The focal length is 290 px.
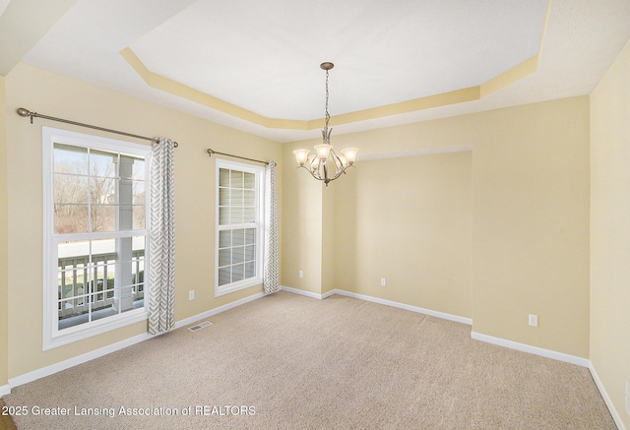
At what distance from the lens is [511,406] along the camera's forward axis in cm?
226

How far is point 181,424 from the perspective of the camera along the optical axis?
204 centimetres

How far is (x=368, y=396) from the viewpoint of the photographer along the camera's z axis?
2375 millimetres

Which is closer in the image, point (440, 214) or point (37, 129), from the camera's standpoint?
point (37, 129)

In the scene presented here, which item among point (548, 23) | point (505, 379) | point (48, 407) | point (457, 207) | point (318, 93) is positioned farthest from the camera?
point (457, 207)

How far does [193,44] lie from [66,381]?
3093mm

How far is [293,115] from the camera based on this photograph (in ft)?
13.9

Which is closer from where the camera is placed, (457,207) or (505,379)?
(505,379)

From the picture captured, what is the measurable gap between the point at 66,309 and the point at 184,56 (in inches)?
106

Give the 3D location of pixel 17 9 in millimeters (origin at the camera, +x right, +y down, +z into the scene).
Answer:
(-1613, -1114, 1555)

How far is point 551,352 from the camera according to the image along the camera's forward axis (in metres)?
3.00

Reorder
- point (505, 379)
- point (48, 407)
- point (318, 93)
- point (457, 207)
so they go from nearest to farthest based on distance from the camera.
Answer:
point (48, 407) → point (505, 379) → point (318, 93) → point (457, 207)

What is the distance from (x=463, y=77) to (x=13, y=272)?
449cm

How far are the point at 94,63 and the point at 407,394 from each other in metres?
3.85

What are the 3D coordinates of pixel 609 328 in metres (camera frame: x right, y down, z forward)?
(2.37, 0.91, 2.31)

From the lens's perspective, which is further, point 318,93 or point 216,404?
point 318,93

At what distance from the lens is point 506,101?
3.10 m

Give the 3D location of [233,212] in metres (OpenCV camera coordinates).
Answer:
(-1.30, -0.05, 4.58)

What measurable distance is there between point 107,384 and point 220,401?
3.48 feet

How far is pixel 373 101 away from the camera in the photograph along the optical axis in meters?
3.64

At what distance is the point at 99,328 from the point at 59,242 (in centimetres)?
95

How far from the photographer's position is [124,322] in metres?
3.15

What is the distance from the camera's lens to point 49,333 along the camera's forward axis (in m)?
2.60
